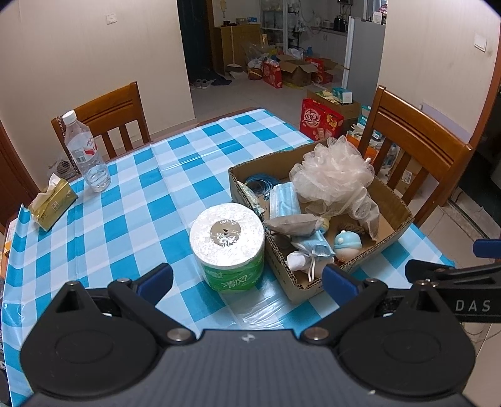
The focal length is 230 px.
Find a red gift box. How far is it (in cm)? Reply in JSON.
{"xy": [319, 121], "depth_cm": 176.6}
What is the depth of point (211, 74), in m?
3.380
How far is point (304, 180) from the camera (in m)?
0.366
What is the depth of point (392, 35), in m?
1.070
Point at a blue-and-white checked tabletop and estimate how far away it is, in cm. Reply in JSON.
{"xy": [131, 200], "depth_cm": 48.6}
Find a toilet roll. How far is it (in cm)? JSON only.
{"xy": [226, 242], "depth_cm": 29.0}
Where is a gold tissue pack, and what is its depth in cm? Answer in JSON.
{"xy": [53, 200], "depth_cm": 43.2}
